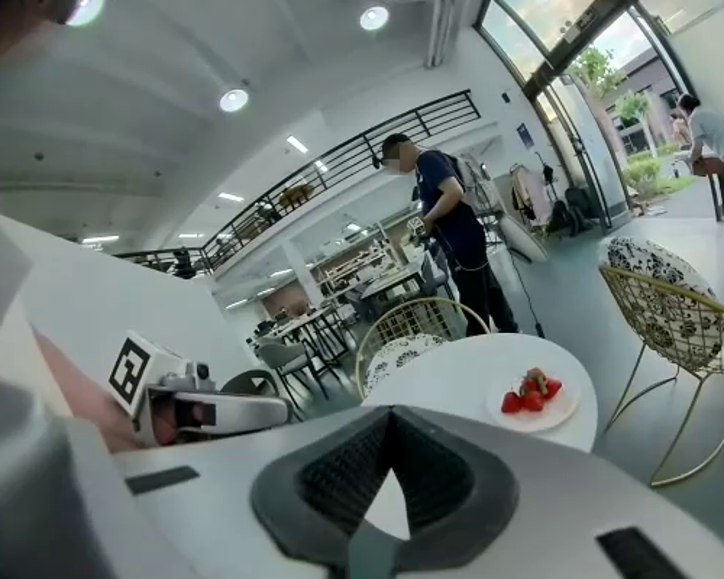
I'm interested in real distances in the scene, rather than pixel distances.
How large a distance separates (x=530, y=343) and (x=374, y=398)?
0.421 m

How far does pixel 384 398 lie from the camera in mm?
530

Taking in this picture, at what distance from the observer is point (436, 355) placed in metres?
0.578

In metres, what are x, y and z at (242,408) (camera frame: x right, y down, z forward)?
(-0.108, 0.102, 0.170)

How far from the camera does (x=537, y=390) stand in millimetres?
259

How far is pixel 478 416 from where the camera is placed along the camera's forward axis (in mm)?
339

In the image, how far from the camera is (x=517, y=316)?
6.488 feet

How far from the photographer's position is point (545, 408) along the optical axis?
0.247 metres

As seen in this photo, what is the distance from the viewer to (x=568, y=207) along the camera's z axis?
270.9cm

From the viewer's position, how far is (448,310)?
85.56 inches

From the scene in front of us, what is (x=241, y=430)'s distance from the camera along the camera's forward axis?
165mm

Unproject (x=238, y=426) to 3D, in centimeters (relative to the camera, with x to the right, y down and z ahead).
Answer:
(-11.4, 11.8, 16.5)

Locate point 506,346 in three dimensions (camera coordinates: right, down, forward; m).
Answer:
(0.344, 0.137, 0.444)
